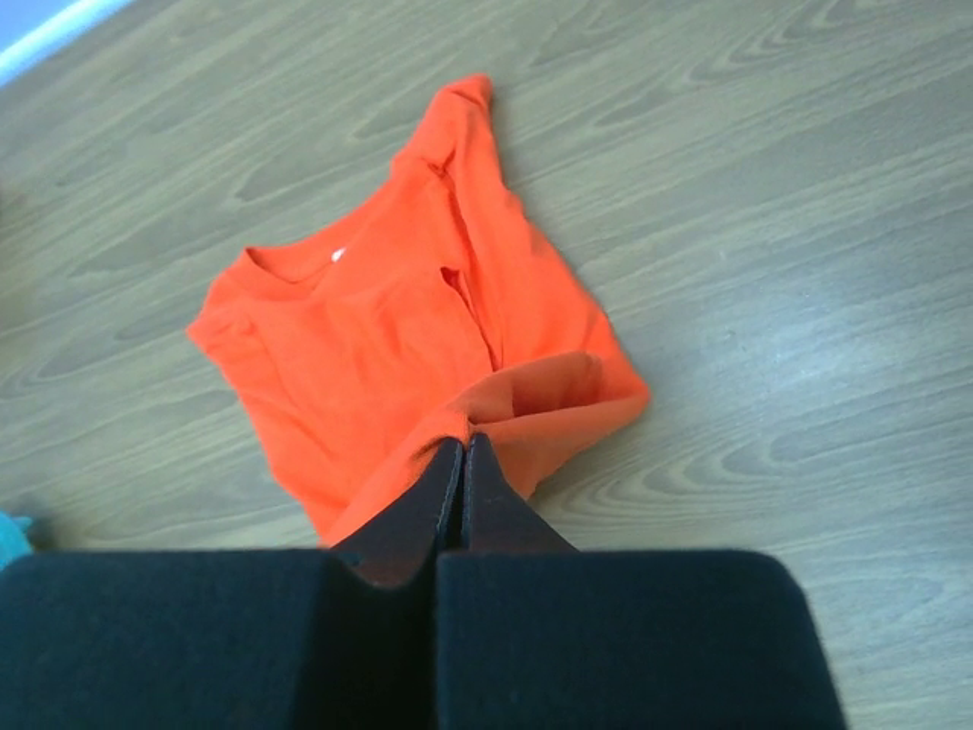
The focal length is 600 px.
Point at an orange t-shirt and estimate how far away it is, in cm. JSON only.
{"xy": [427, 318], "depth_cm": 36.3}
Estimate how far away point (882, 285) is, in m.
0.292
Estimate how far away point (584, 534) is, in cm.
32.8
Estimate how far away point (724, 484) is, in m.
0.306
